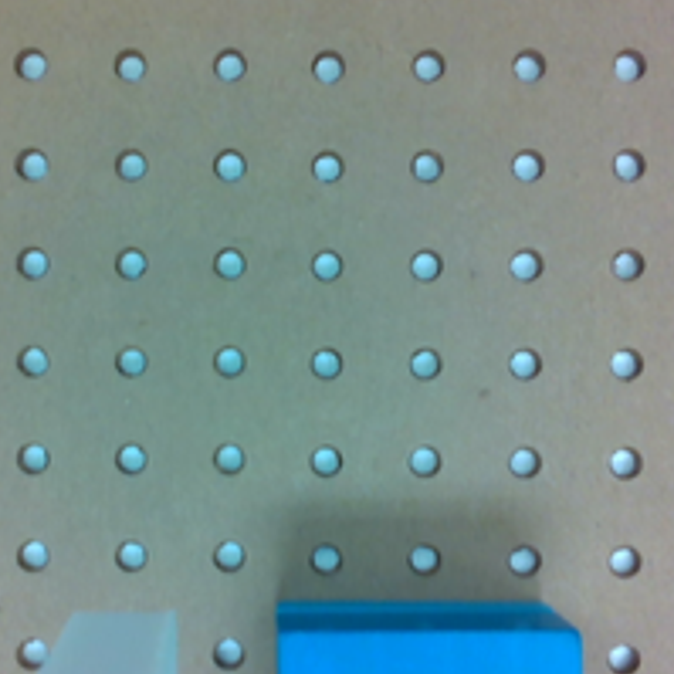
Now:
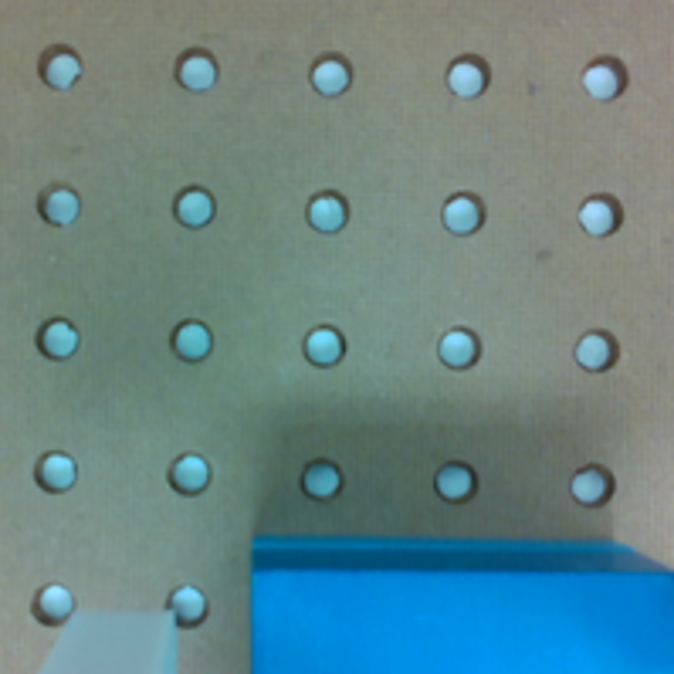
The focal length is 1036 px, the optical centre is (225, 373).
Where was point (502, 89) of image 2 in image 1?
[452, 275]
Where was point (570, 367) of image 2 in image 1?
[506, 474]
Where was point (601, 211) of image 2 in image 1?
[526, 359]
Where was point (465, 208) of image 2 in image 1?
[427, 359]
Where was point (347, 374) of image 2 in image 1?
[343, 481]
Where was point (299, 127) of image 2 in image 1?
[305, 302]
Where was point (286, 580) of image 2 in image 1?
[302, 639]
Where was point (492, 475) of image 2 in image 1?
[451, 554]
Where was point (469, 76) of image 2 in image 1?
[427, 264]
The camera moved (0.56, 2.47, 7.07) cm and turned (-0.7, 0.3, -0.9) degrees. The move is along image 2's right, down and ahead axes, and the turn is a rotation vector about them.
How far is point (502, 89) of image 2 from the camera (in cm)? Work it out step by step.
In image 1: (452, 275)
Lens distortion: small
Corrected for the turn = (452, 275) rotated by (0.7, -0.3, 0.9) degrees = (448, 266)
Parallax in y = 266 - 89 = 177 px
Pixels from centre = 266 - 373 = -107 px
Depth = (focal length × move down - pixels from centre × move ahead) / parallax = (1036 × 2.47 - (-107) × 7.07) / 177 = (2558.92 - (-756.49)) / 177 = 3315.41 / 177 = 18.7 cm
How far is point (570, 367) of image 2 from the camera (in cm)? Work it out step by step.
In image 1: (506, 474)
Lens distortion: small
Corrected for the turn = (506, 474) rotated by (0.7, -0.3, 0.9) degrees = (498, 465)
Parallax in y = 465 - 367 = 98 px
Pixels from centre = 465 - 373 = 92 px
Depth = (focal length × move down - pixels from centre × move ahead) / parallax = (1036 × 2.47 - 92 × 7.07) / 98 = (2558.92 - 650.44) / 98 = 1908.48 / 98 = 19.5 cm
